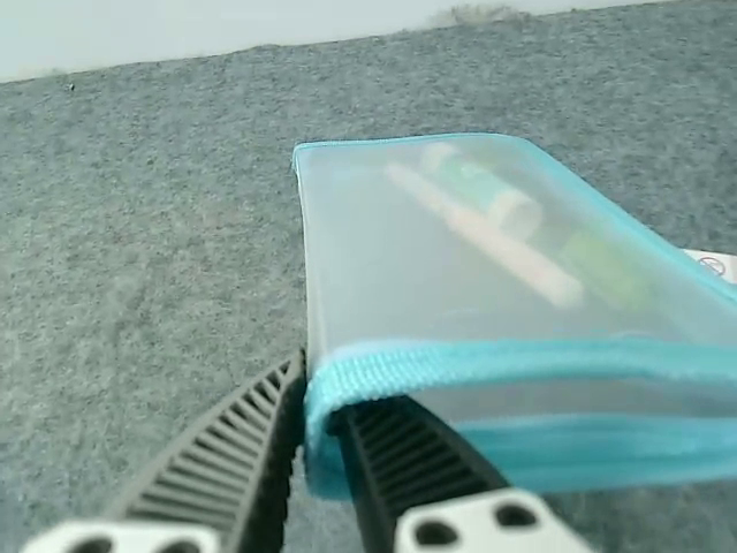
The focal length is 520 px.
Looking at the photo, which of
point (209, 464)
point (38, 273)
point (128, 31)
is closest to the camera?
point (209, 464)

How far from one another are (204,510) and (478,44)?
1.103 ft

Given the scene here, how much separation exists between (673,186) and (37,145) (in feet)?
1.167

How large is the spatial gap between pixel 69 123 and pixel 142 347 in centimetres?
18.6

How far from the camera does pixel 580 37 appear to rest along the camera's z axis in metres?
0.329

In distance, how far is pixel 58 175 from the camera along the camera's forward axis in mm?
296

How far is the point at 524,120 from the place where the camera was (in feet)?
0.967

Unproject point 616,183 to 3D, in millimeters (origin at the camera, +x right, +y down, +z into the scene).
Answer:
(124, -47, 259)

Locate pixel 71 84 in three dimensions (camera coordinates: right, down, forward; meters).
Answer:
(-0.200, -0.132, 0.355)

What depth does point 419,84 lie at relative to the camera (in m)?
0.323

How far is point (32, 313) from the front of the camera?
0.240 meters

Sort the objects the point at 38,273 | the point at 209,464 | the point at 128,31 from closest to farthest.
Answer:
the point at 209,464 → the point at 38,273 → the point at 128,31

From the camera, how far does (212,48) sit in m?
0.374

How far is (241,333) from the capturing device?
0.722 ft

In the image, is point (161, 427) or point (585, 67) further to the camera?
point (585, 67)

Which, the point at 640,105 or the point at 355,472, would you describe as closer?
the point at 355,472

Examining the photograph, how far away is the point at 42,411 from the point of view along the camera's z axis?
21.0 cm

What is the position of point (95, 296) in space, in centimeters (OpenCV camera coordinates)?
(-12.5, 0.8, 24.1)

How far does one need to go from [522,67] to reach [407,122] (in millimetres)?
85

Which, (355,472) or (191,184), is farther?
(191,184)

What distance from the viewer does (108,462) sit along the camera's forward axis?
0.194 m

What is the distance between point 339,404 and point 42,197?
0.258 meters

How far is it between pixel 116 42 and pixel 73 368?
0.262 m
